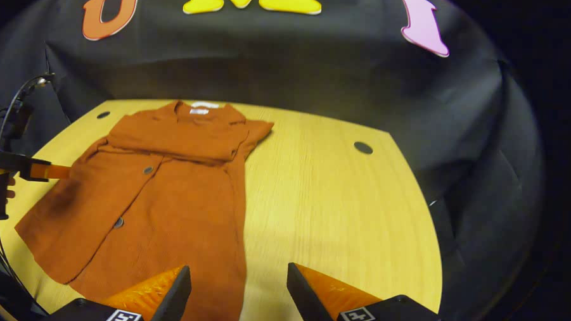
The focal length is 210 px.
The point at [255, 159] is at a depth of 16.3 inches.
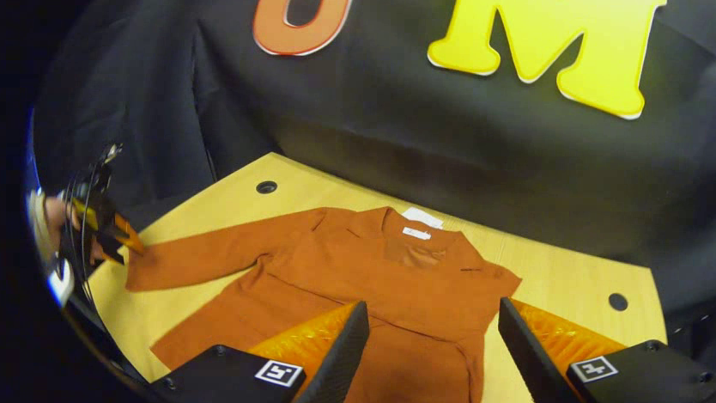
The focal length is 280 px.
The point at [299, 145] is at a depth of 27.4 inches.
